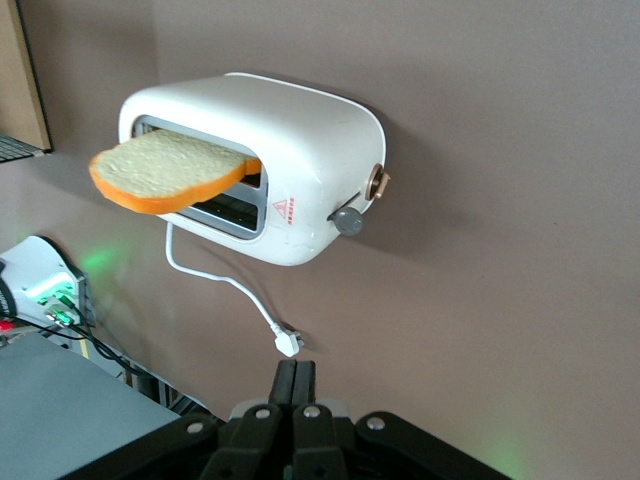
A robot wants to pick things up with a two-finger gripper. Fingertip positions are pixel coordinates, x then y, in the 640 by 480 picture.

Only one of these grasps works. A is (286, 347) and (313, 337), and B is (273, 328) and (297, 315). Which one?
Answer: B

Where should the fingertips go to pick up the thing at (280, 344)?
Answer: [[254, 306], [272, 292]]

